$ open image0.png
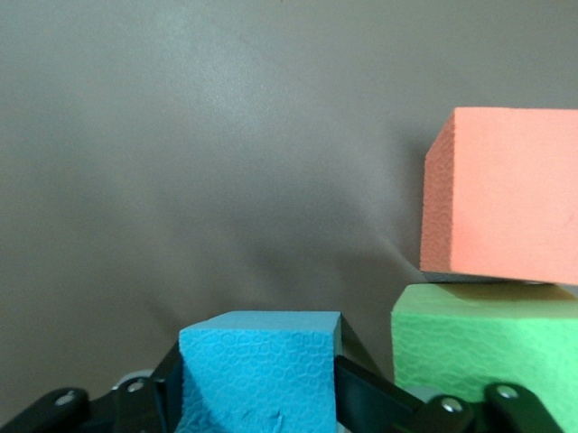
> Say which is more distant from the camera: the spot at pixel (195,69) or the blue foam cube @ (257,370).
The spot at pixel (195,69)
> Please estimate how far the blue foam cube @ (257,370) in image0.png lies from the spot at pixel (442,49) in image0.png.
18.5 centimeters
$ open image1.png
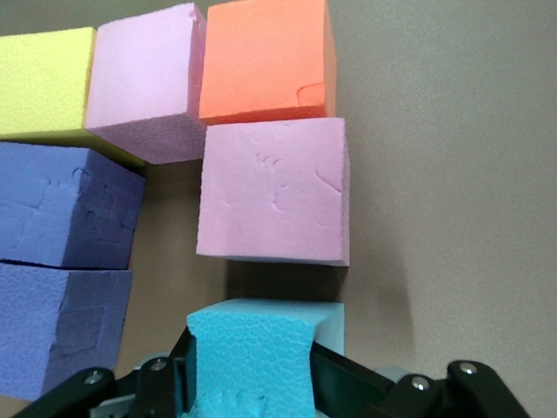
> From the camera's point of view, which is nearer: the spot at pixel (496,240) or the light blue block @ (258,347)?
The light blue block @ (258,347)
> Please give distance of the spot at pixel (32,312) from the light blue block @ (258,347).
11.1 centimeters
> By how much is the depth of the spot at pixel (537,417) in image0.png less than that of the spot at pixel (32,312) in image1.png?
6.4 centimeters
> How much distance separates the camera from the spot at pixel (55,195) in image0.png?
22.2 centimeters
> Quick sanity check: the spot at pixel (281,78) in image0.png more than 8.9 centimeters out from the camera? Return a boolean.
True
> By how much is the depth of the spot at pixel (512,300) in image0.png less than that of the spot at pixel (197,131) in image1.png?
4.7 centimeters
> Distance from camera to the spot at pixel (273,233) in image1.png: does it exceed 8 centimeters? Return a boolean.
True
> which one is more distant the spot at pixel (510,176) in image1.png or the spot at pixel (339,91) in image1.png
The spot at pixel (339,91) in image1.png
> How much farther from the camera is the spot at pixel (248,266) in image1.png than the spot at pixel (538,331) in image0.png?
9.4 centimeters
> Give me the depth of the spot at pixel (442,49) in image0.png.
18.8 centimeters
